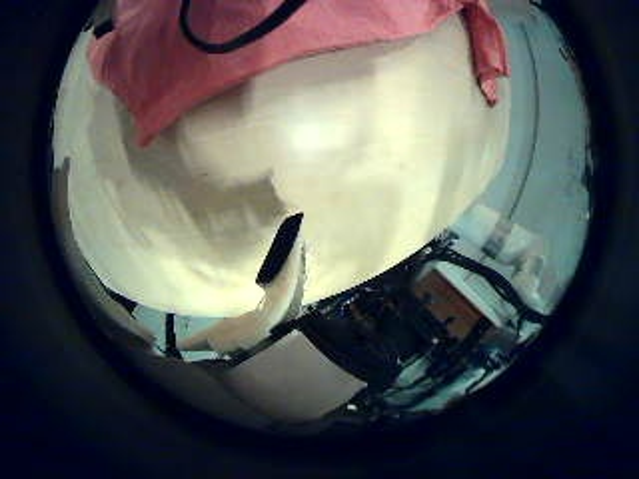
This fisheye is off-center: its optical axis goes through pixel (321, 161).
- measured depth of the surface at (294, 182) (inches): 3.2
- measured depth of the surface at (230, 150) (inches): 2.5
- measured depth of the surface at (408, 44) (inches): 3.0
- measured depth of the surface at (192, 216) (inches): 2.6
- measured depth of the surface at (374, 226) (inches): 4.6
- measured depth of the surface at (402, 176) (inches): 4.3
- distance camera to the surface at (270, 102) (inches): 2.5
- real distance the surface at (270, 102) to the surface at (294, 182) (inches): 1.7
